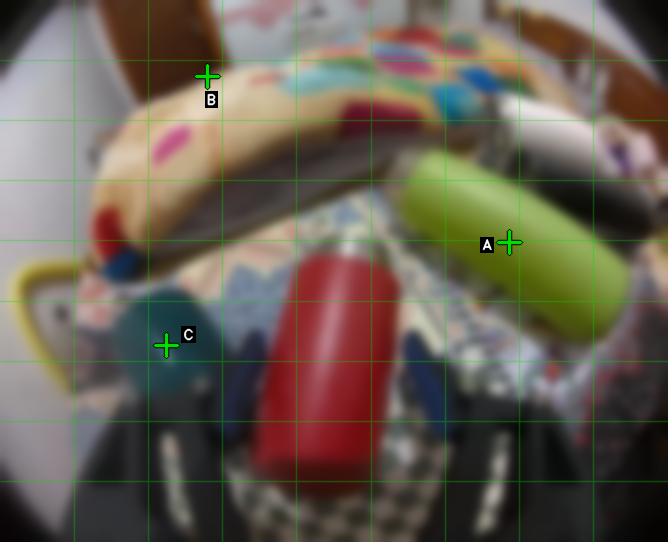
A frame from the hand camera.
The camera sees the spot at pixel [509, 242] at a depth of 11.7 cm.
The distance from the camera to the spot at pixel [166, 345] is 10.2 cm.
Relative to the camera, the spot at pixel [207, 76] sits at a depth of 161.9 cm.
